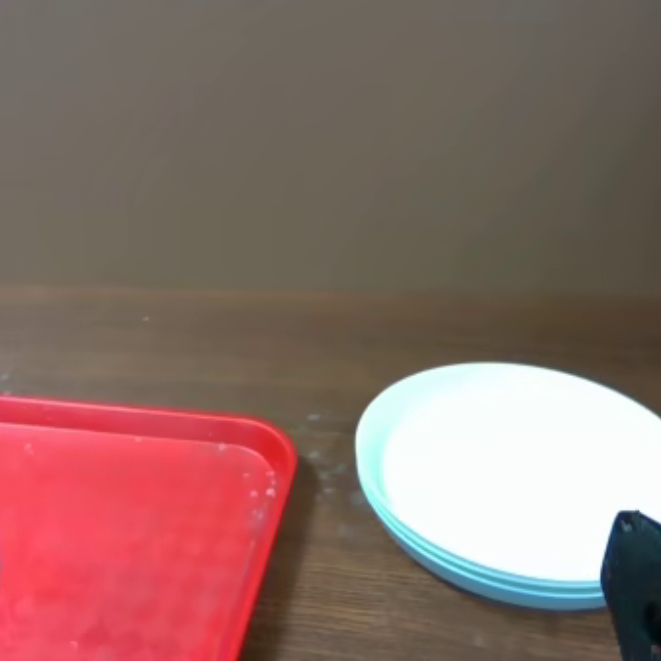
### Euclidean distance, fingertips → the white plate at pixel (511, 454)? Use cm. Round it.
The gap is 34 cm.

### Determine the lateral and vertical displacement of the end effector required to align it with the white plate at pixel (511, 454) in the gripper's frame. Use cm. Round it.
Go 13 cm to the right and 18 cm down.

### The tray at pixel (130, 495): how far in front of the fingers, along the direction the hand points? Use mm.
224 mm more.

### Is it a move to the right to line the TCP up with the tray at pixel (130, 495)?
No

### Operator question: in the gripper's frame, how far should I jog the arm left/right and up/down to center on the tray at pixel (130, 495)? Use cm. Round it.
The in-plane displacement from the gripper axis to the tray at pixel (130, 495) amounts to 10 cm to the left and 19 cm down.

